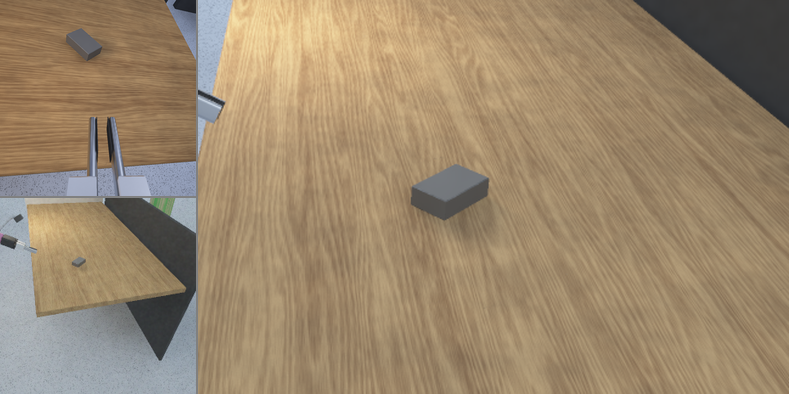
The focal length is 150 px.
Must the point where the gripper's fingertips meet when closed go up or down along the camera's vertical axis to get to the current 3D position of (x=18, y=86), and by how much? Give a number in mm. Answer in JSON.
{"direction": "up", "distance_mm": 45}

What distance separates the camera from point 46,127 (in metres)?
0.229

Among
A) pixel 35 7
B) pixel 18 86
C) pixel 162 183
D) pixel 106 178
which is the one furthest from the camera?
pixel 162 183

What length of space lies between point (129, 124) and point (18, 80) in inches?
8.36

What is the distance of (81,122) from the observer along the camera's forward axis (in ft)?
0.805

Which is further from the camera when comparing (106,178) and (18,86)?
(106,178)

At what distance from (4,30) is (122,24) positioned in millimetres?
294

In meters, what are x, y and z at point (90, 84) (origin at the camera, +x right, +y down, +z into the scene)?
(-0.015, -0.027, 0.287)

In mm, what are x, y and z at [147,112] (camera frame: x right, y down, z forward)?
(98, 29, 287)

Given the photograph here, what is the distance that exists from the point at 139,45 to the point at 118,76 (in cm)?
13.2

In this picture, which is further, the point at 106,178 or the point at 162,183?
the point at 162,183

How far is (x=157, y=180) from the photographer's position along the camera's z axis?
2.933 ft

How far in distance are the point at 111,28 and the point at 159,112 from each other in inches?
9.89

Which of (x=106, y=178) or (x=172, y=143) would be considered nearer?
(x=172, y=143)

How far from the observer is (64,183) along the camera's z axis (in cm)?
77.5

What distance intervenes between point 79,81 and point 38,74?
0.077m

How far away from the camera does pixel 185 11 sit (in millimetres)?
2163

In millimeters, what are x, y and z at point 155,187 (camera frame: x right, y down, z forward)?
(343, 537, 872)

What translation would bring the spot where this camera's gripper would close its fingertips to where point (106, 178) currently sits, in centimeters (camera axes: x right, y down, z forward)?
(4.3, 43.5, 68.4)

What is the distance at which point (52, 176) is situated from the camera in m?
0.777

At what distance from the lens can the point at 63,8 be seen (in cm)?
38.5

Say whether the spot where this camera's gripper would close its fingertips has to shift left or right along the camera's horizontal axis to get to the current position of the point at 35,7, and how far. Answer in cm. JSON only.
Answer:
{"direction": "left", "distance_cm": 16.0}

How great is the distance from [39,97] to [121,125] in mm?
150

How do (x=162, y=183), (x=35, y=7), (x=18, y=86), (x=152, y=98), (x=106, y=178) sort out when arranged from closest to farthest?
(x=18, y=86)
(x=152, y=98)
(x=35, y=7)
(x=106, y=178)
(x=162, y=183)

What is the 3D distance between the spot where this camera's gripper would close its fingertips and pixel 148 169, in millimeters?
929

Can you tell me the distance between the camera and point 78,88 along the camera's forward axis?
0.276 m

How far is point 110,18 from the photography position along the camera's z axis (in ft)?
1.363
